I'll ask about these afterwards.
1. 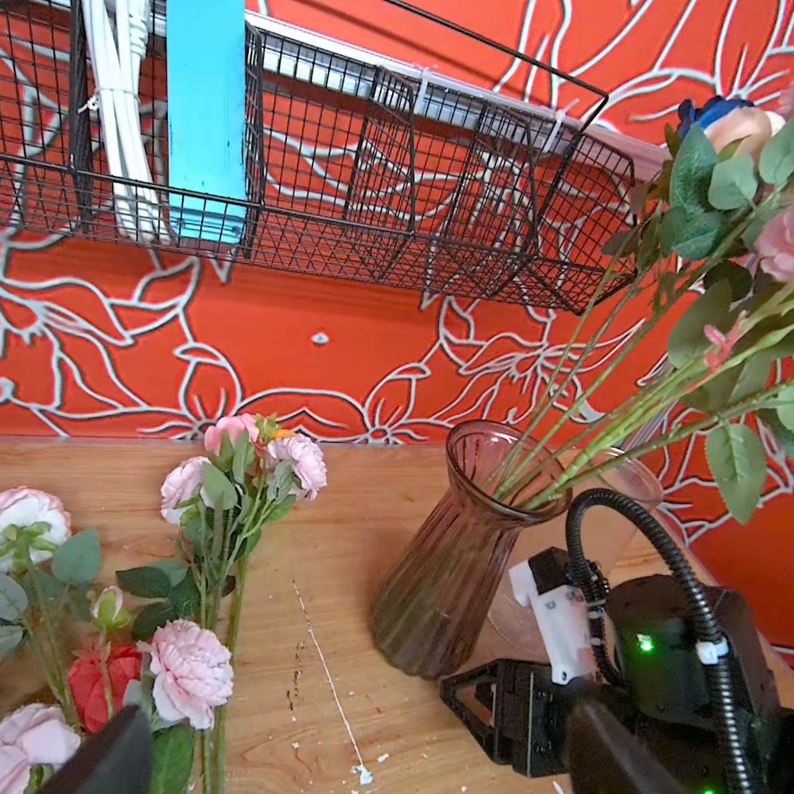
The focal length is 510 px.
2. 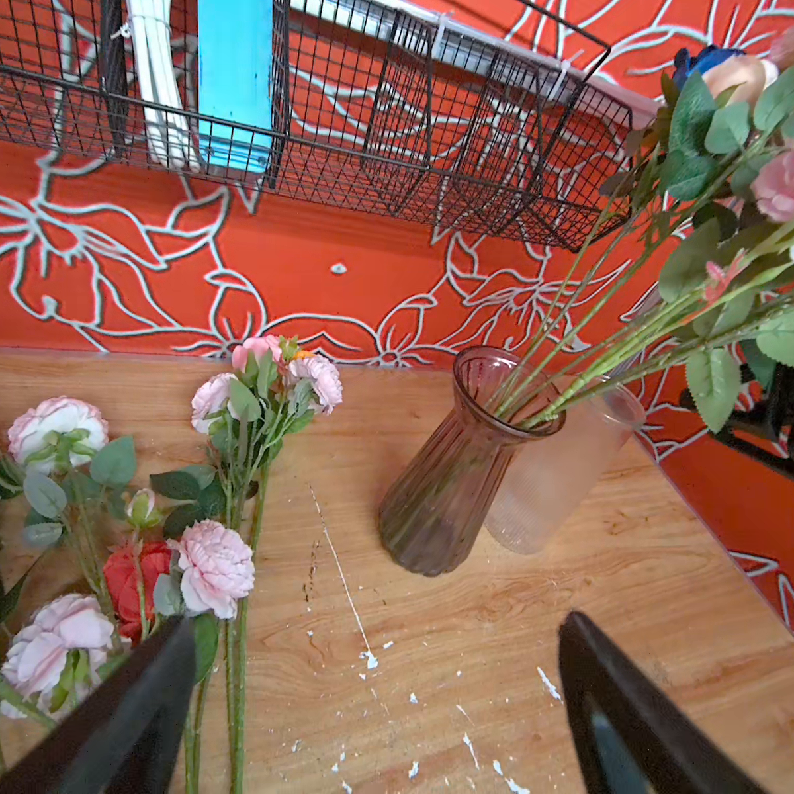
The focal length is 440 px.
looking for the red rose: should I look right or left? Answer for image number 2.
left
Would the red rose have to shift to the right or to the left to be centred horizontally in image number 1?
right
